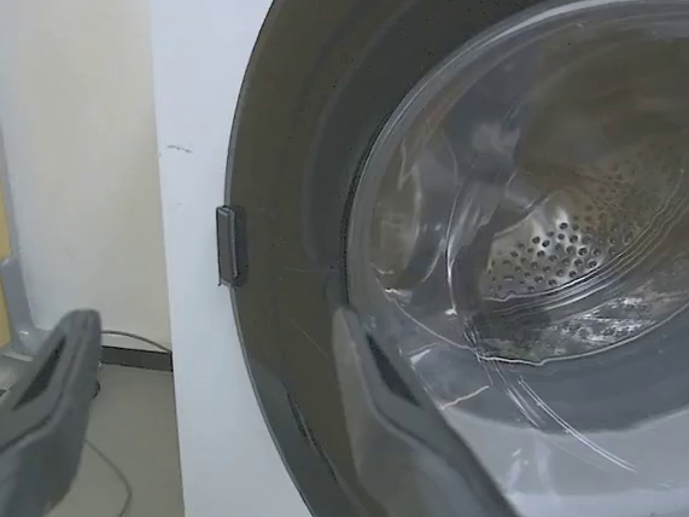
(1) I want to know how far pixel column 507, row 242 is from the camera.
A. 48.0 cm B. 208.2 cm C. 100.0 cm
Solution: A
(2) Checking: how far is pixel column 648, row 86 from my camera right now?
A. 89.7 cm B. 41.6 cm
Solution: B
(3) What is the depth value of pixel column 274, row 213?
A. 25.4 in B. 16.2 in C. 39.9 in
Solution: B
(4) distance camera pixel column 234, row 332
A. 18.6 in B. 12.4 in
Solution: A
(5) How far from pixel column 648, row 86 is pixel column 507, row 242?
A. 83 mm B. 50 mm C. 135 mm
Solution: C
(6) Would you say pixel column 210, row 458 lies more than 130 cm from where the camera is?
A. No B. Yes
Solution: A
